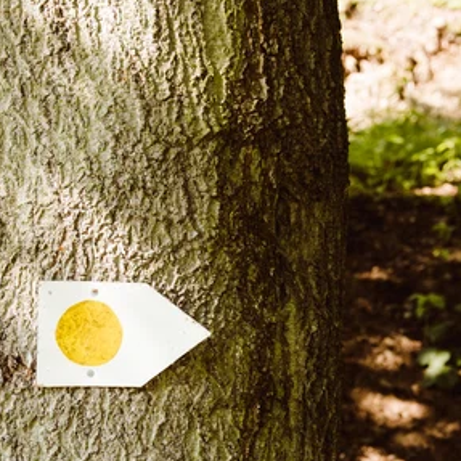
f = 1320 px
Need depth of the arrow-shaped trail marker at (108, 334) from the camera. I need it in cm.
121.5

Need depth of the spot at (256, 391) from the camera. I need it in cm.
124.5

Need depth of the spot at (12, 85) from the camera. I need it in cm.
119.0

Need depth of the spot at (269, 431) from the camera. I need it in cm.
125.4

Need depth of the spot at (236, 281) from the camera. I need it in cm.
123.1

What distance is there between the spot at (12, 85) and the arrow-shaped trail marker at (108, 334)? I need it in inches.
9.5

